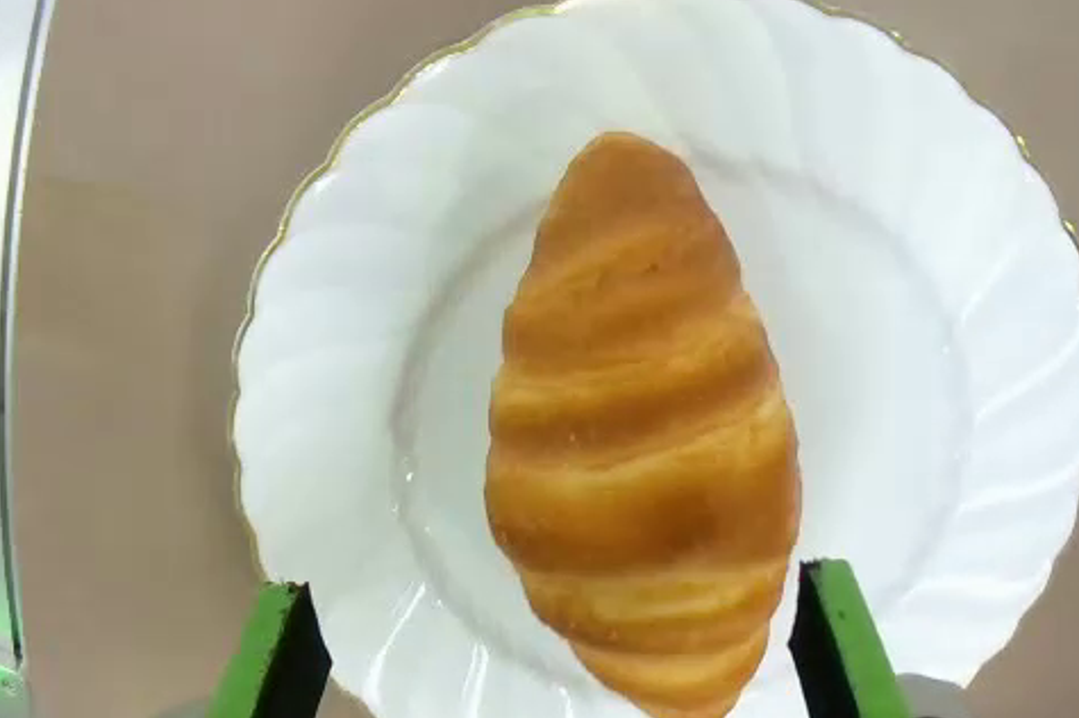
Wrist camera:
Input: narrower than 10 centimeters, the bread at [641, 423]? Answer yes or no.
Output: yes
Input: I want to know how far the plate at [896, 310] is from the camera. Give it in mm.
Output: Roughly 180 millimeters from the viewpoint.
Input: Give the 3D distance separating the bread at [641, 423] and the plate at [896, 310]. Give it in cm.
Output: About 7.5 centimeters, straight-line.
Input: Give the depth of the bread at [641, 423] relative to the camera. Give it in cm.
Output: That's 15.4 centimeters.
